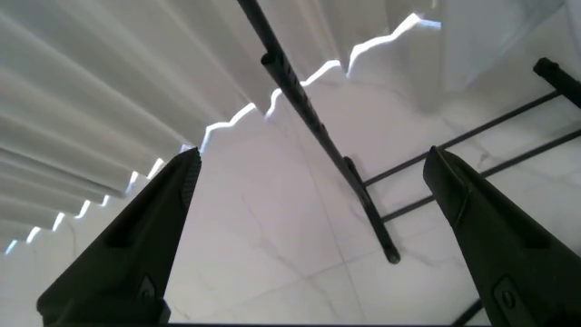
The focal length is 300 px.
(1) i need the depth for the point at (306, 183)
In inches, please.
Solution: ~45.7 inches.
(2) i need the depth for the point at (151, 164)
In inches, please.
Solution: ~58.6 inches.
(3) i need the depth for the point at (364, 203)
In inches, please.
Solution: ~38.4 inches.
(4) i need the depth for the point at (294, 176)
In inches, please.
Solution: ~47.0 inches.
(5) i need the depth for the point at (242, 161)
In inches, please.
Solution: ~52.4 inches.
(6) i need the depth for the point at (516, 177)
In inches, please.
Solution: ~34.8 inches.
